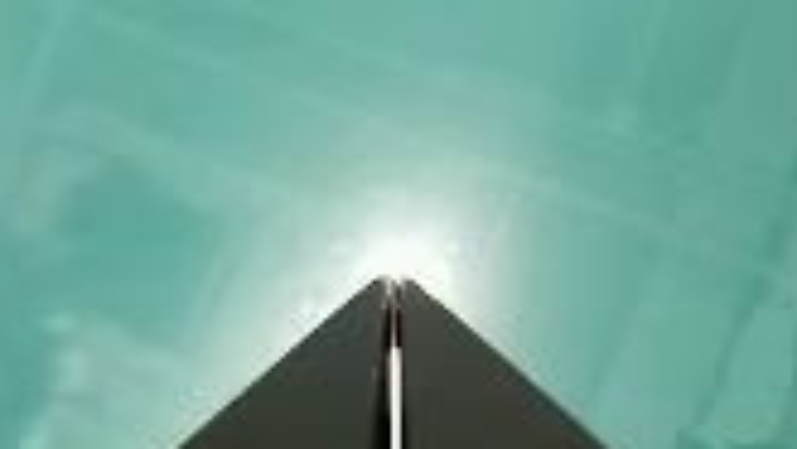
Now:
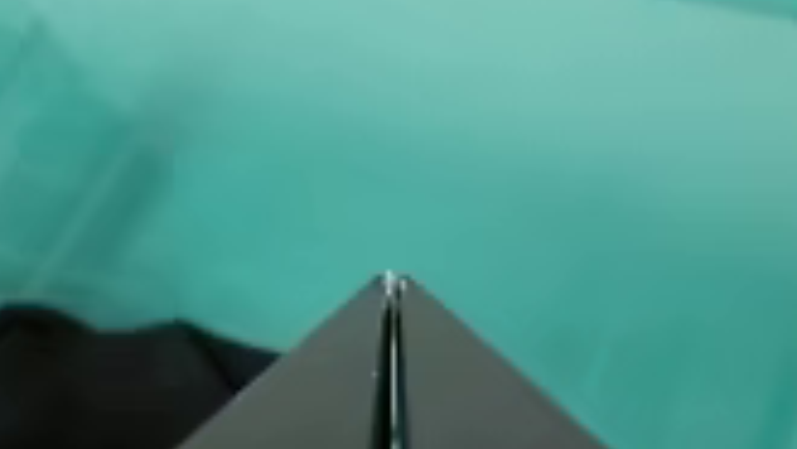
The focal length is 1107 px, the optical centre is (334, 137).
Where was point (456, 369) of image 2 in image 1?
on the gripper
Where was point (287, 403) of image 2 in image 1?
on the gripper
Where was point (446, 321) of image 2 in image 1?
on the gripper
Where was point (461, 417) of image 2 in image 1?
on the gripper
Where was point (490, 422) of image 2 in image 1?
on the gripper
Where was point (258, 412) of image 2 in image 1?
on the gripper
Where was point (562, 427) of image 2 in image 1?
on the gripper
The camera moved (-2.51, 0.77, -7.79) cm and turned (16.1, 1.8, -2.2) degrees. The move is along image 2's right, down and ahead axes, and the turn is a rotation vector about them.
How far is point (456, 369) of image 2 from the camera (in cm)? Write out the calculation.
Same point in image 1: it moves with the camera, so can't triangulate
Estimated depth ≈ 13.0 cm
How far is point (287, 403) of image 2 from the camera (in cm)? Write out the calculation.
Same point in image 1: it moves with the camera, so can't triangulate
Estimated depth ≈ 12.1 cm
